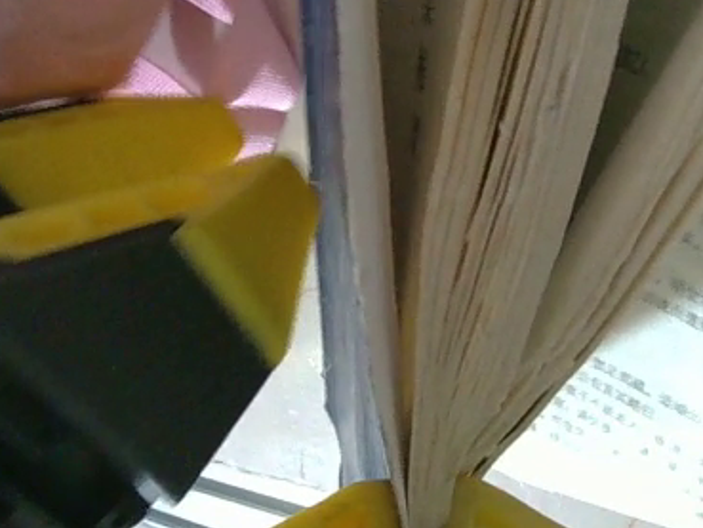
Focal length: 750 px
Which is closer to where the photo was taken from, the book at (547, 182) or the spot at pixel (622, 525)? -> the book at (547, 182)
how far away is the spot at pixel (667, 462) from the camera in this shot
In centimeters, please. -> 17.8 centimetres
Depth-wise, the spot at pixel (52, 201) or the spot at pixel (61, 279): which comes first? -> the spot at pixel (61, 279)
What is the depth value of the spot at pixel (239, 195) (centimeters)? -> 13.9 centimetres
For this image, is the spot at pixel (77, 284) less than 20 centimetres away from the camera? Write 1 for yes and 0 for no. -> 1
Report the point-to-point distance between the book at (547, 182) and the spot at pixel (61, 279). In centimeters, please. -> 8.0 centimetres
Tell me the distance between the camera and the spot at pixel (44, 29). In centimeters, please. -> 18.1 centimetres
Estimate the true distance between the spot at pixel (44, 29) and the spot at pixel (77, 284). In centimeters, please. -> 8.8 centimetres
